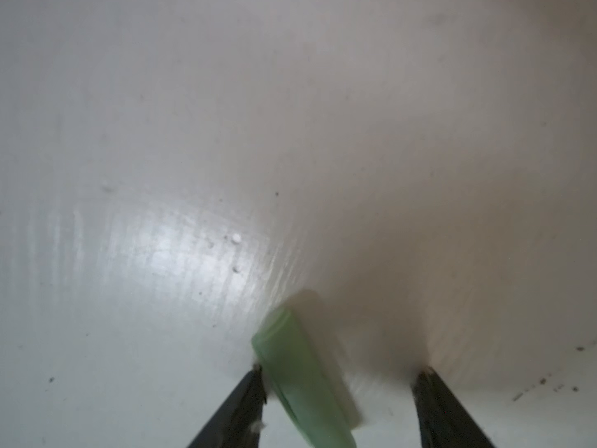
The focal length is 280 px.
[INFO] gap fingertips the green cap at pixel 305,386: 1.3cm
